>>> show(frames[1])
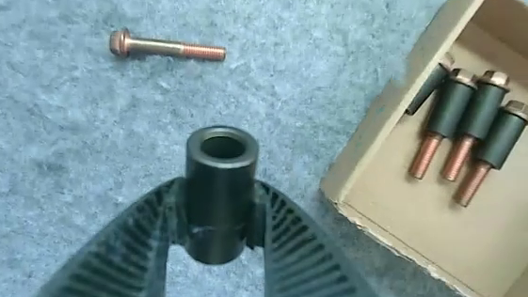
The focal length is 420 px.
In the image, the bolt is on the left.
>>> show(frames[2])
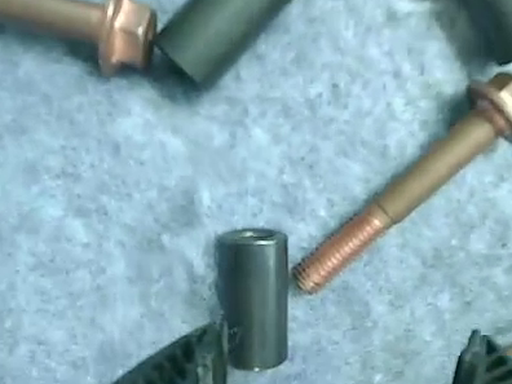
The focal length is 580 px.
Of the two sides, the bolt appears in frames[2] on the right.
